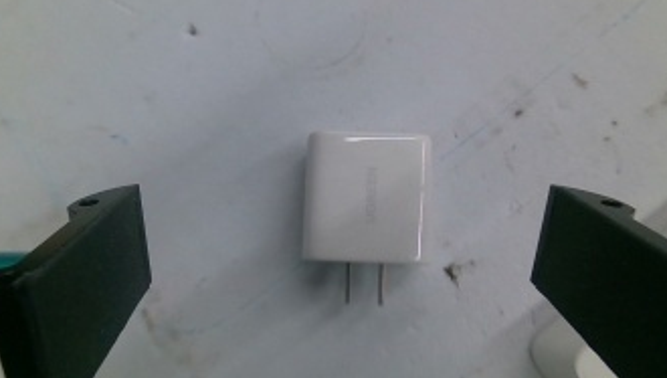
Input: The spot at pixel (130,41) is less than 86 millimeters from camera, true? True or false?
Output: false
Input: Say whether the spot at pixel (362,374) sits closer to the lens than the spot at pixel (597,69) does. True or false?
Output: true
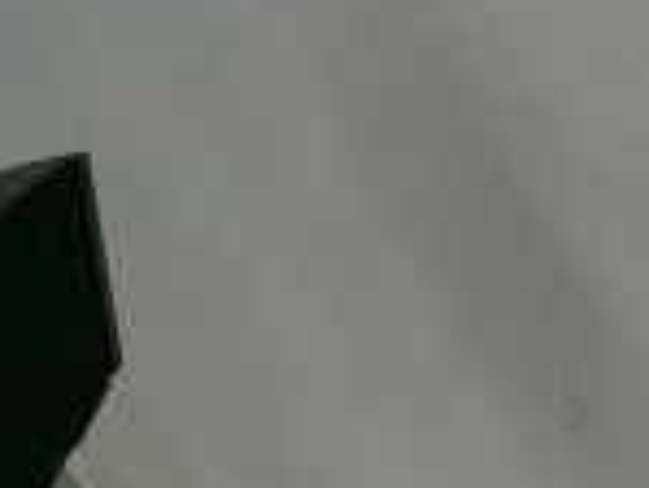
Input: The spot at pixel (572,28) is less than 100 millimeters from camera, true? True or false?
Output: false
